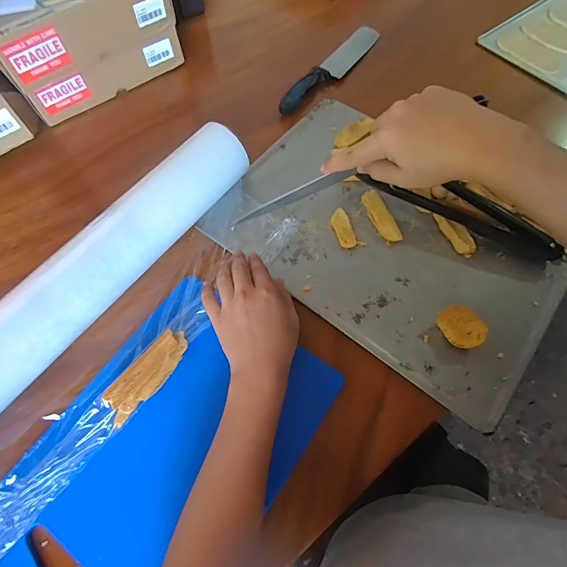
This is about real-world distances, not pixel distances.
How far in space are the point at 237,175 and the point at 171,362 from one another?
0.850ft

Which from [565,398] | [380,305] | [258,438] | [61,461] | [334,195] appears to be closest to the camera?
[258,438]

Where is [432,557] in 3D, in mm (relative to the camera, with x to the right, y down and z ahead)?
(126, 232, 307)

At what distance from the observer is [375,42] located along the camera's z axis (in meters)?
0.676

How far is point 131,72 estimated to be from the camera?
613 mm

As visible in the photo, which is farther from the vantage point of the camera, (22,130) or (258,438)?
(22,130)

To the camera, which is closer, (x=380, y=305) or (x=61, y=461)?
(x=61, y=461)

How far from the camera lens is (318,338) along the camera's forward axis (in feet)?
1.429

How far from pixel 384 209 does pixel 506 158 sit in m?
0.229

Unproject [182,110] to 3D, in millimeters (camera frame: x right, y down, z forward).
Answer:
(-192, -329, 692)

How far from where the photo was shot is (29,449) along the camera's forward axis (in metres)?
0.364

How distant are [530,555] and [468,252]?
0.329 metres

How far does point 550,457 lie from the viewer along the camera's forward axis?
1047 millimetres

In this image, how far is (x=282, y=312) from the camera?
0.384 meters

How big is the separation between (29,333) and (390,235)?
0.436m

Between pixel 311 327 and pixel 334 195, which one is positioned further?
pixel 334 195

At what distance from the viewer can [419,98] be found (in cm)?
32.4

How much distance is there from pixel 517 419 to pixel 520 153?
108.8 centimetres

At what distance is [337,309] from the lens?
0.450 metres

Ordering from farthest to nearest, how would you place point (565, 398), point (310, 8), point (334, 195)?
1. point (565, 398)
2. point (310, 8)
3. point (334, 195)

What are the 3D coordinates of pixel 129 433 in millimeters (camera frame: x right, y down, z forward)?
(-169, 165, 400)

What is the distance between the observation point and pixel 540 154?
0.281m

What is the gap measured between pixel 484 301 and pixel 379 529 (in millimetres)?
294
